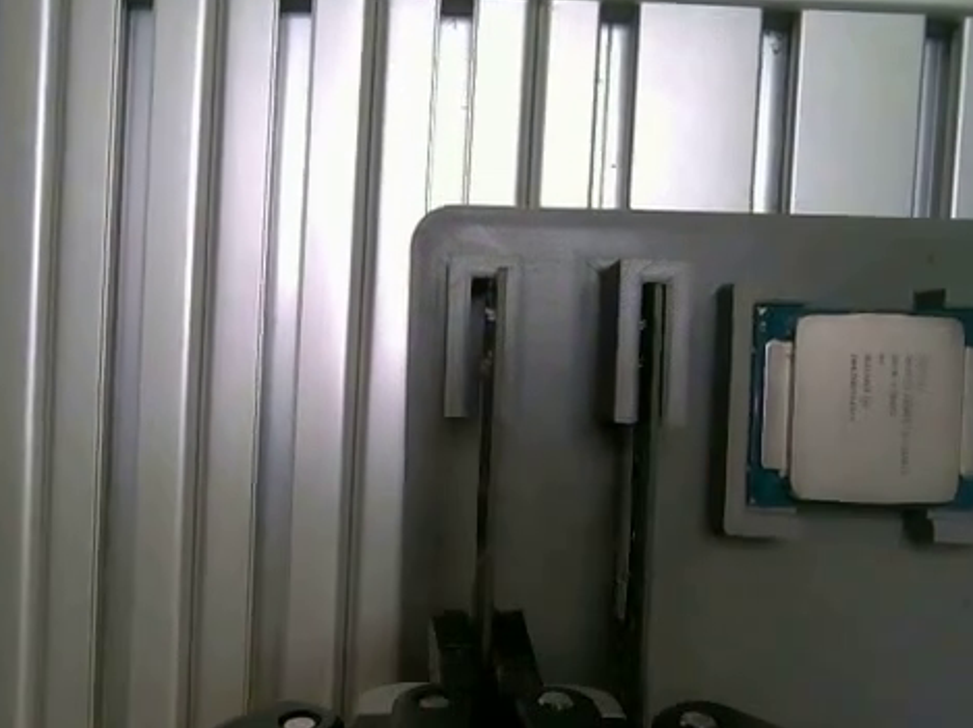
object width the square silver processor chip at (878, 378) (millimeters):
37
